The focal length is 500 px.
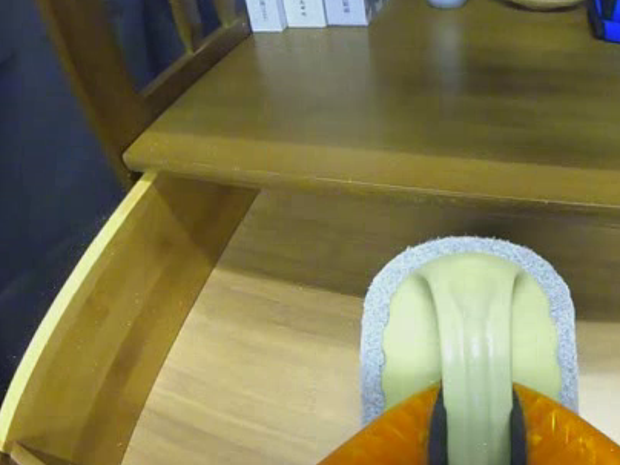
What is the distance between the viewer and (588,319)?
0.851 feet

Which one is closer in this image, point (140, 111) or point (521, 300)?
point (521, 300)

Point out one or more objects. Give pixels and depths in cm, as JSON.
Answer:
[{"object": "saucer", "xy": [542, 3], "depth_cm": 32.1}, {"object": "countertop", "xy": [525, 128], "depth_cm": 23.7}]

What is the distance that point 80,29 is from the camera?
230 mm

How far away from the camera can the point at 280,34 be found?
37.5 cm

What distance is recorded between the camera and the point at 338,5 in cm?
35.1

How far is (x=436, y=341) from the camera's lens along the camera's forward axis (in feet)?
0.502

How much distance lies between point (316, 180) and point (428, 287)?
0.103 metres

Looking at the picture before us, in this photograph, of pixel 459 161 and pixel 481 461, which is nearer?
pixel 481 461

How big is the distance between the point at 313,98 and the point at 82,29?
0.149m

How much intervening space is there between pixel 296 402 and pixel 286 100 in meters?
0.204

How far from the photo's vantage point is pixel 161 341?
314 millimetres

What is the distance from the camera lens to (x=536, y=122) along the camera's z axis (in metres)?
0.238

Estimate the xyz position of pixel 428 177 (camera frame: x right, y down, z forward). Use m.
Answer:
(0.055, -0.029, 0.229)

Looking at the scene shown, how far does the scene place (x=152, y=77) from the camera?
31.4cm

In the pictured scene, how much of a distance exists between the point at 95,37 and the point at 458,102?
21.2 cm

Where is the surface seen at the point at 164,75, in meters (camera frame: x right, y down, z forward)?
(-0.105, -0.114, 0.319)

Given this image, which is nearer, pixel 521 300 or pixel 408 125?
pixel 521 300
